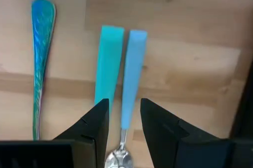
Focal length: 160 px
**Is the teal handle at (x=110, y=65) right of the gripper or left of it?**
Left, as far as I can tell.

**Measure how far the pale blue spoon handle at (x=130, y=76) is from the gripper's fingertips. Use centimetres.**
3.9 centimetres from the fingertips.

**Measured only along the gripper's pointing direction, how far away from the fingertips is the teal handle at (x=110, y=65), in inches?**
The teal handle at (x=110, y=65) is 1.5 inches ahead.

